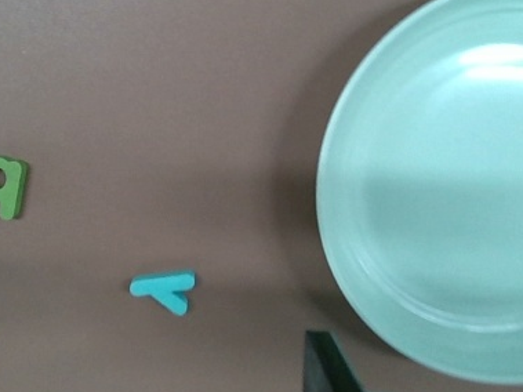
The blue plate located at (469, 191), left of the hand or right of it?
Right.
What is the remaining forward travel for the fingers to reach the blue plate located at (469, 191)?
Approx. 11.2 centimeters.
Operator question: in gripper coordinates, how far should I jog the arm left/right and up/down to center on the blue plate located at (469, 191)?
15.8 centimeters right, 2.5 centimeters up.
